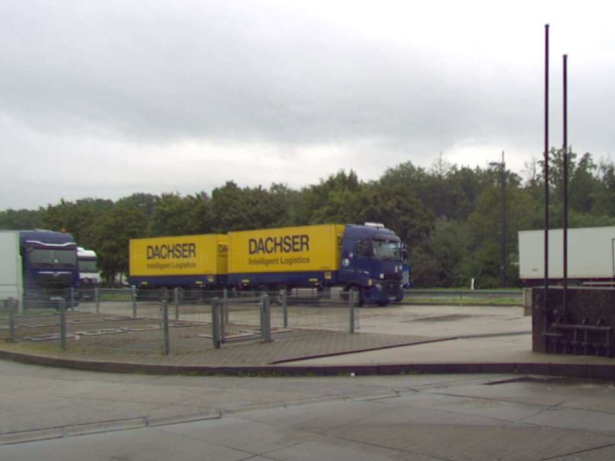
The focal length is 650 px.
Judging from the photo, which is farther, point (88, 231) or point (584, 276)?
point (88, 231)

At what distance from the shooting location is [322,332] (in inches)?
583

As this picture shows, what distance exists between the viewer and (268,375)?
9705 millimetres

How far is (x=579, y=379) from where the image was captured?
28.6 ft

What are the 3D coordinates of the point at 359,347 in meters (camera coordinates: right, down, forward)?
(0.95, 2.11, 11.96)

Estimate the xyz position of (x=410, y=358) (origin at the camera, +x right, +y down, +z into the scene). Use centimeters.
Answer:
(165, 198, 1017)

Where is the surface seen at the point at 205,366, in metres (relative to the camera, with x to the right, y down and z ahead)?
(-1.55, 2.04, 10.22)

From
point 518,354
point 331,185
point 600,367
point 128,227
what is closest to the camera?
point 600,367

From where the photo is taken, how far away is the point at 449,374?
30.1ft

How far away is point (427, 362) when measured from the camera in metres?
9.53

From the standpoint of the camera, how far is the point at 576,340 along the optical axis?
9.72 metres

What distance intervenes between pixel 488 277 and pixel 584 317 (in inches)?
1448

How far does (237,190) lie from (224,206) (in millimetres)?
6626

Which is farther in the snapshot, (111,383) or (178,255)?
(178,255)

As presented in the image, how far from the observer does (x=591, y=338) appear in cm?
944

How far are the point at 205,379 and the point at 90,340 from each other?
597 centimetres

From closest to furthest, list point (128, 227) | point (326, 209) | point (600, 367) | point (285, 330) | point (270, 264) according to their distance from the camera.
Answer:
point (600, 367), point (285, 330), point (270, 264), point (326, 209), point (128, 227)

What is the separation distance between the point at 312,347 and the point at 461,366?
12.1 feet

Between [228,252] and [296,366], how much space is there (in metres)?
27.6

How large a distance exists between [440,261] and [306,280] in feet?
69.0

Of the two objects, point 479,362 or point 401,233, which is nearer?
point 479,362

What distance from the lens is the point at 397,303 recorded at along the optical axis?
105ft

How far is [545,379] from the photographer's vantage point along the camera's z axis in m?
8.77
